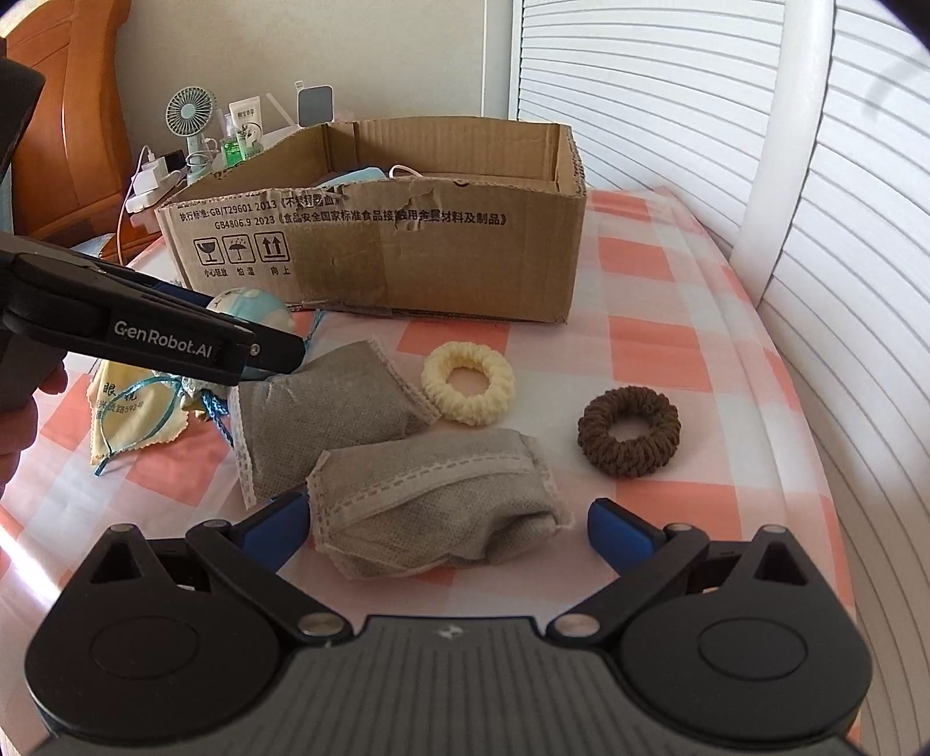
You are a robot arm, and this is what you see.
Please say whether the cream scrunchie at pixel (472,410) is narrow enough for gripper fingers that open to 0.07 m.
Yep.
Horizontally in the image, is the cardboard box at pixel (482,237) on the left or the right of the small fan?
Right.
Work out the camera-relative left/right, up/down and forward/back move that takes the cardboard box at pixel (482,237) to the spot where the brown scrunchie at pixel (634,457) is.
Right by 0.057 m; down by 0.101 m; back by 0.040 m.
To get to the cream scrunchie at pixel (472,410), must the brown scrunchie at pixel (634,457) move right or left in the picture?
Left.
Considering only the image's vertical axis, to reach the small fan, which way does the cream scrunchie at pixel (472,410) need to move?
Up.
